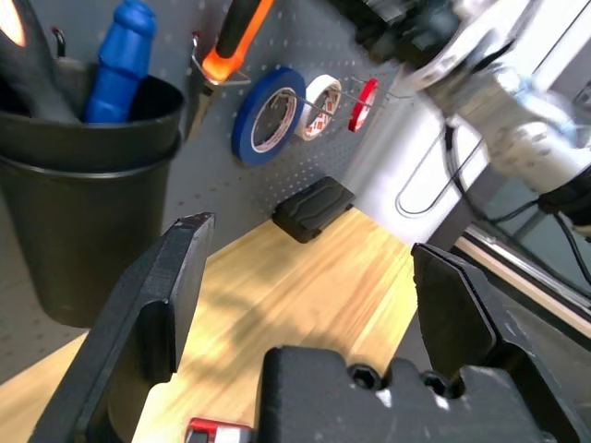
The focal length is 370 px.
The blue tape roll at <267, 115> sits 40.8 cm from the camera.
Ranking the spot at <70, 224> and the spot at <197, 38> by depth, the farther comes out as the spot at <197, 38>.
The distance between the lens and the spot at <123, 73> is 17.1 cm.
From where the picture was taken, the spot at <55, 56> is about 19.9 cm away.
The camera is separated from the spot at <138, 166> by 14.5 cm.
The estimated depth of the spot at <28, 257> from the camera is 16.4 cm.
